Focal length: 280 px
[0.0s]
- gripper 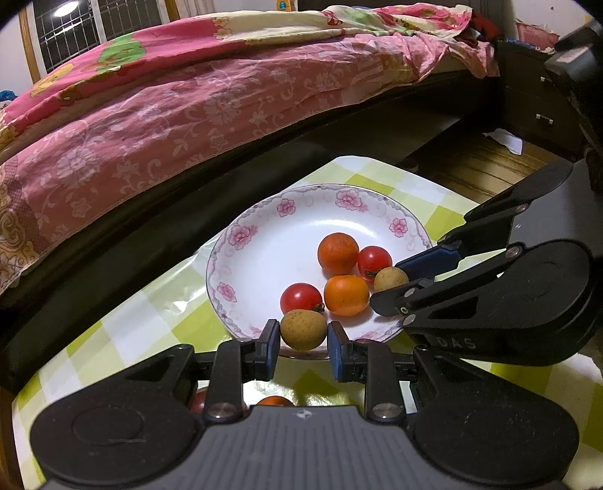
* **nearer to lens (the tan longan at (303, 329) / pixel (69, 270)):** tan longan at (303, 329)
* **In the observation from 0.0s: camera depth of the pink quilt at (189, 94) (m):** 0.24
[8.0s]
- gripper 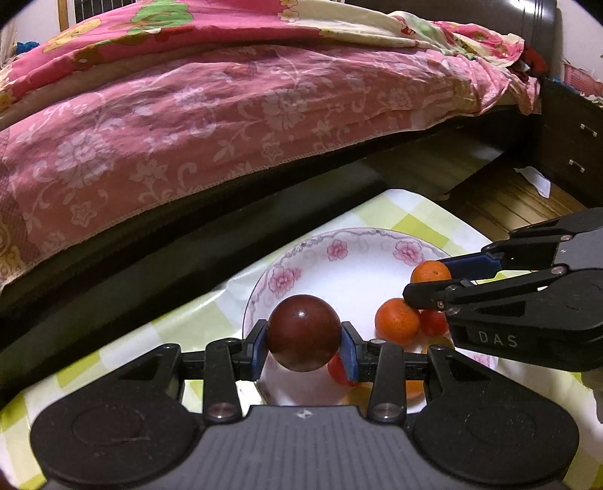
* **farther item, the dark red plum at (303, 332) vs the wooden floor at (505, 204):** wooden floor
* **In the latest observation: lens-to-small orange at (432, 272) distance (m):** 0.18
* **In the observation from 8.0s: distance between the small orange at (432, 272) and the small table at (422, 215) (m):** 0.14
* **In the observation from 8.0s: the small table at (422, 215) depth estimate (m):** 0.29
